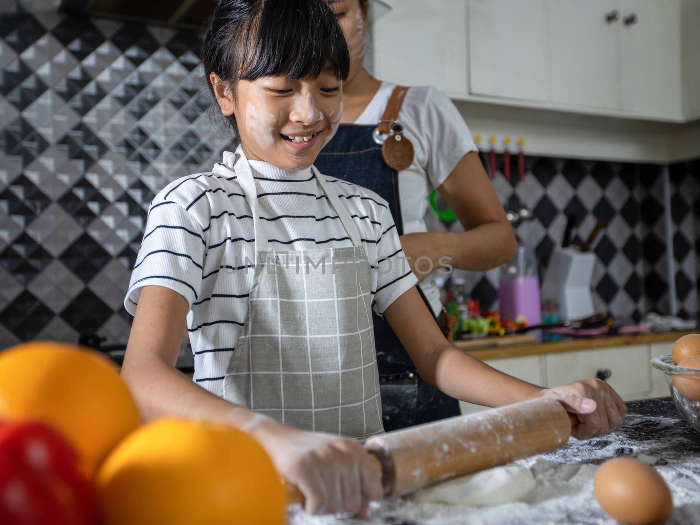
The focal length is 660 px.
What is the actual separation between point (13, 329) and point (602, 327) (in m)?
1.90

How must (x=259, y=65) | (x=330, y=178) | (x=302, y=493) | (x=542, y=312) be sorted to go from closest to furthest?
(x=302, y=493)
(x=259, y=65)
(x=330, y=178)
(x=542, y=312)

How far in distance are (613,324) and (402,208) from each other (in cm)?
153

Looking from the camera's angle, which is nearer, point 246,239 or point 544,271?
point 246,239

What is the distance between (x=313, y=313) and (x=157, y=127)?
55.3 inches

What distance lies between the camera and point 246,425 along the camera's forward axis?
530mm

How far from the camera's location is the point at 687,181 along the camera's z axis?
305 centimetres

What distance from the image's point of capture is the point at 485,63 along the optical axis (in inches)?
89.2

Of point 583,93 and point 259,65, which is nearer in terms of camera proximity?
point 259,65

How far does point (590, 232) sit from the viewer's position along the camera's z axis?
2.89m

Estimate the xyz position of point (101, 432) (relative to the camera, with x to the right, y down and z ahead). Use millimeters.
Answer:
(-146, 100, 387)

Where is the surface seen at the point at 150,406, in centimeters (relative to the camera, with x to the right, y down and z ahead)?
(-18, 13, 60)

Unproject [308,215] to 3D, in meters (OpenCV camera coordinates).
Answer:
(-0.06, -0.07, 0.94)

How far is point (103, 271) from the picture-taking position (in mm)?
1965

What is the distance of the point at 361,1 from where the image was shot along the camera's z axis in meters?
1.32

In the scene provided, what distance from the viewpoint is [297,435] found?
0.50 metres

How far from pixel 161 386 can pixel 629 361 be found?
203 cm

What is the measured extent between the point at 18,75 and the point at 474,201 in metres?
1.38

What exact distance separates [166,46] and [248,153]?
1.31m

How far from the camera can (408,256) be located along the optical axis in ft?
3.93

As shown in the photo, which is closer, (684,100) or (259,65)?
(259,65)

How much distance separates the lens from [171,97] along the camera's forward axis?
2075 millimetres

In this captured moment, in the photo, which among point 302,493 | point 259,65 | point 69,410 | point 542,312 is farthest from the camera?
point 542,312
